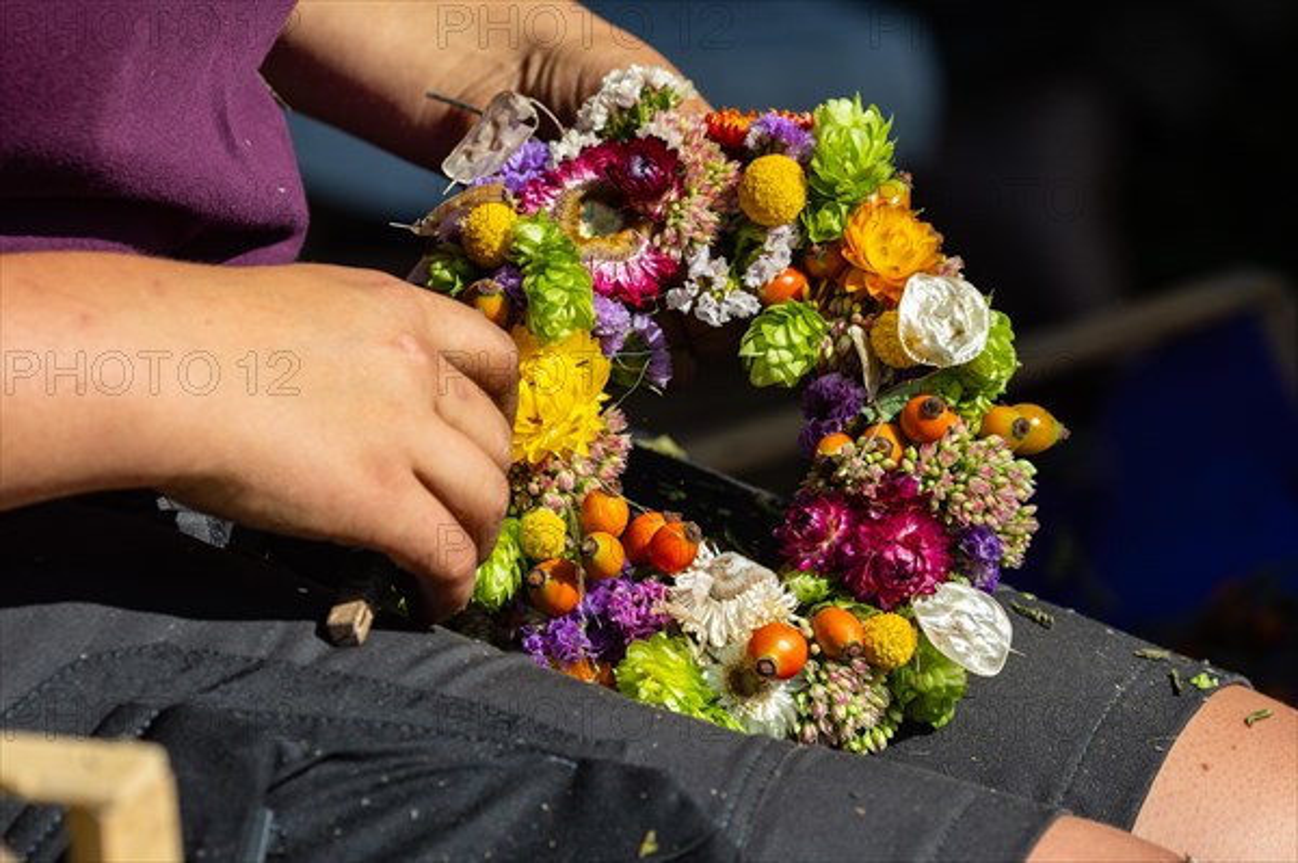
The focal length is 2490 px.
[INFO] range the green hop cone at column 844, row 163 to the white ranunculus-like bloom at column 727, row 600: 6.1 inches
[INFO] sensor-to-white ranunculus-like bloom at column 727, row 600 distance: 33.0 inches
[INFO] the green hop cone at column 844, row 163 depth from viewpoint: 33.5 inches
[INFO] the flower wreath depth value: 33.6 inches
[INFO] the yellow chrysanthemum at column 559, row 396 distance from lens: 32.8 inches
[INFO] sensor-to-magenta flower at column 613, row 215 distance: 34.4 inches
[INFO] the spot at column 907, row 740 observed depth: 32.9 inches
